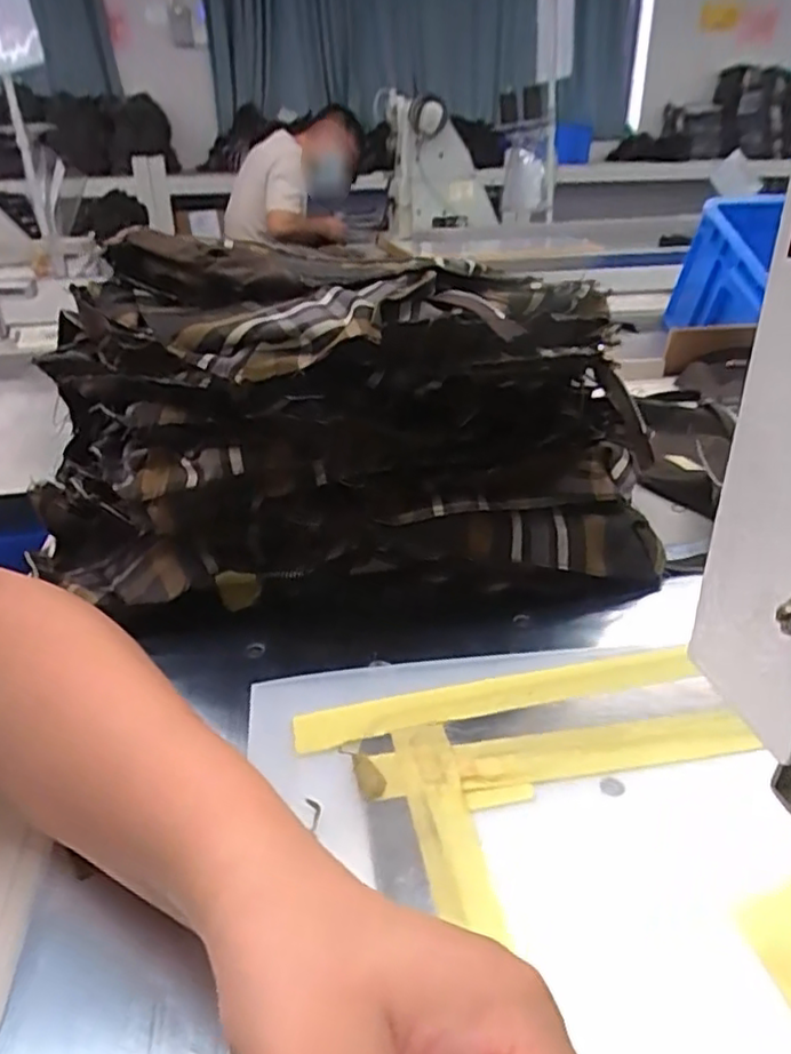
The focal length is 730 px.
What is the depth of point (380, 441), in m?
0.367
